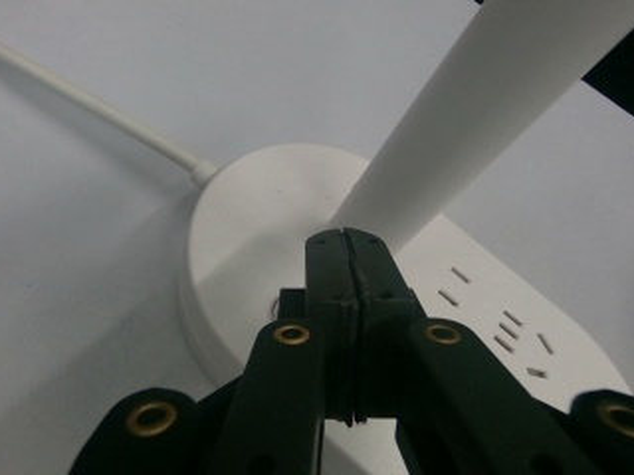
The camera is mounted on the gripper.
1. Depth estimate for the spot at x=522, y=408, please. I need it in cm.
~5.5 cm
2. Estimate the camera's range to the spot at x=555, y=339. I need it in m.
~0.159 m
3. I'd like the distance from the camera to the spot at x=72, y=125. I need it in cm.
~16.8 cm
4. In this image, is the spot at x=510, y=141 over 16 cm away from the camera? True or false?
false
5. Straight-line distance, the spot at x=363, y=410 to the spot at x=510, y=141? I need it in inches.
~2.4 in
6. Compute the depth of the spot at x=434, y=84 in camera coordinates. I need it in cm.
~8.7 cm
